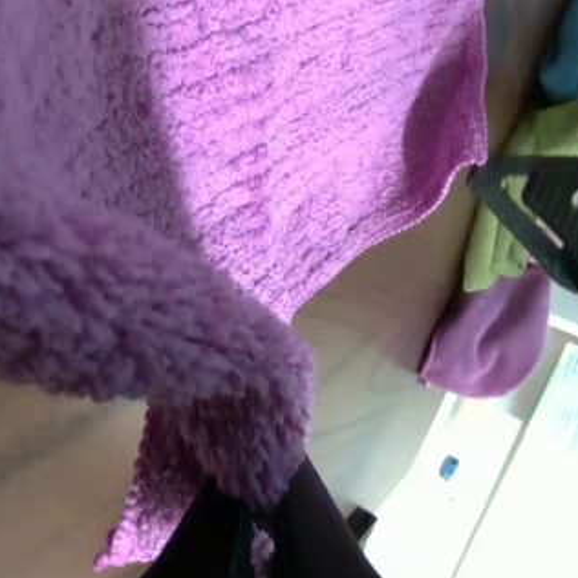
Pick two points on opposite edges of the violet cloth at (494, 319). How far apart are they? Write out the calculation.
True size ≈ 11.3 cm
Edges: (470, 395), (508, 279)
Size in pixels = √((508 − 470)² + (395 − 279)²) = 122 px
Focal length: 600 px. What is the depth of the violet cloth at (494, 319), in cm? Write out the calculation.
Distance from the camera = focal length × true size / size in pixels = 600 × 11.3 / 122 = 55.6 cm
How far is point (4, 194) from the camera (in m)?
0.069
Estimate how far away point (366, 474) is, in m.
0.542
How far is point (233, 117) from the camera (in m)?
0.134
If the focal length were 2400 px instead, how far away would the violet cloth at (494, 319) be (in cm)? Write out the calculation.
Distance from the camera = focal length × true size / size in pixels = 2400 × 11.3 / 122 = 222.3 cm
